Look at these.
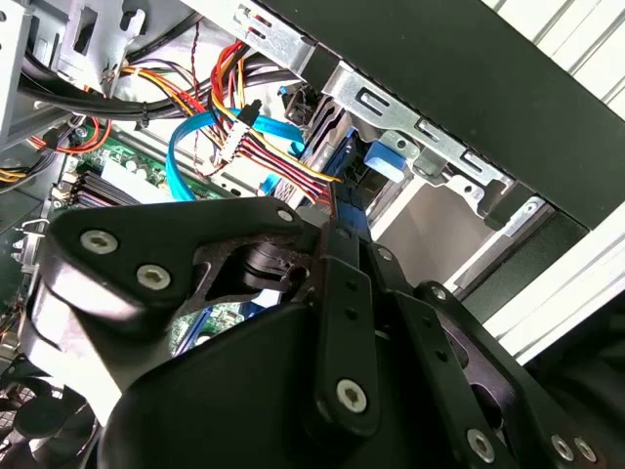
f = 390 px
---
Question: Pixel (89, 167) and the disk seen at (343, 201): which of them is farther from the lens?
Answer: pixel (89, 167)

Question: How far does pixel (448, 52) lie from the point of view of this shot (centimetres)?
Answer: 12.2

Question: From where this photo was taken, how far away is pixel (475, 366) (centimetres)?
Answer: 10.5

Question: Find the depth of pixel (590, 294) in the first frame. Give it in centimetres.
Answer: 39.4

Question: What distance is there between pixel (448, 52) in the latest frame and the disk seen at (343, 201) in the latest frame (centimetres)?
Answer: 6.2

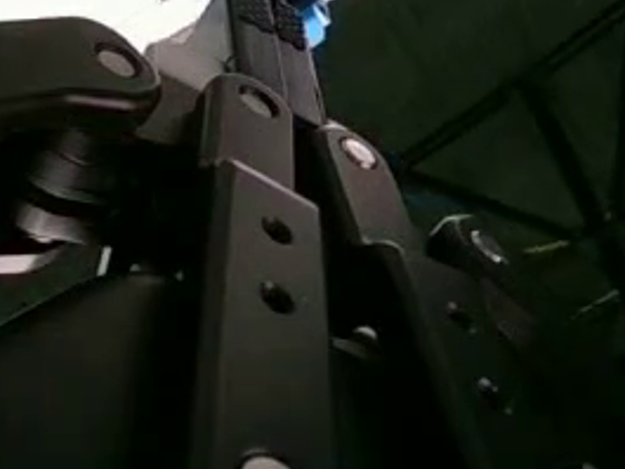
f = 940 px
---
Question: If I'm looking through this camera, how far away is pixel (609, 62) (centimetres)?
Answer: 137.5

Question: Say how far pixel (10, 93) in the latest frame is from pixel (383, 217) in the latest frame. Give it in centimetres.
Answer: 5.0

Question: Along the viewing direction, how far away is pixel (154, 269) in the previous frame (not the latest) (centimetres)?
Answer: 7.3

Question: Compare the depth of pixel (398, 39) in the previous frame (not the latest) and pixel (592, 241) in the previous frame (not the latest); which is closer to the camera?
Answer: pixel (398, 39) in the previous frame (not the latest)

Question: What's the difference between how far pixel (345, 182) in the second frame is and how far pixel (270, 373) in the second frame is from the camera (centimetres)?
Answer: 4.4

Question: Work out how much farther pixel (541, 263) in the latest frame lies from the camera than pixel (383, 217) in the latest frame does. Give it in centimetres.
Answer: 151.2

